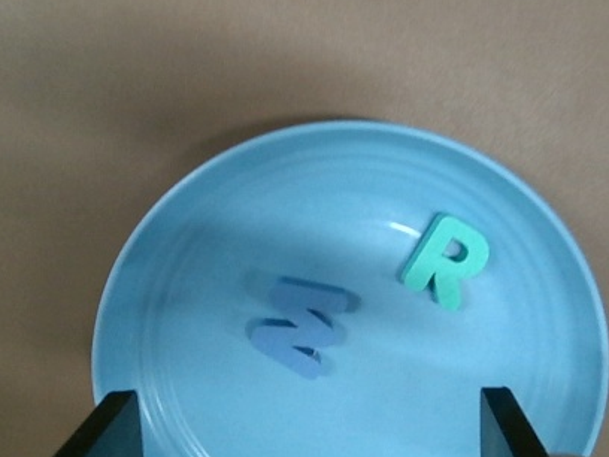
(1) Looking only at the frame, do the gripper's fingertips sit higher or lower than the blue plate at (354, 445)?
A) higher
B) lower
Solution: A
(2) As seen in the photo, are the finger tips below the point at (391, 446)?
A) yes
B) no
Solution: B
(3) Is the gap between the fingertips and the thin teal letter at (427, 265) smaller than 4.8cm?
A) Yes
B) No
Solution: B
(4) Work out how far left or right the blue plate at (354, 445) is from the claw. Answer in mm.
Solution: 14mm right
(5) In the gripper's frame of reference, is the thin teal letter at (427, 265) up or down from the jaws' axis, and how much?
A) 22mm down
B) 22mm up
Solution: B
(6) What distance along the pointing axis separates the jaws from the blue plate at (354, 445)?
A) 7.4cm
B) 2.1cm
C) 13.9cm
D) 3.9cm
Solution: A
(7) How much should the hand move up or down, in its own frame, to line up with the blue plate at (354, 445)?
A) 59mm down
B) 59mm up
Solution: A
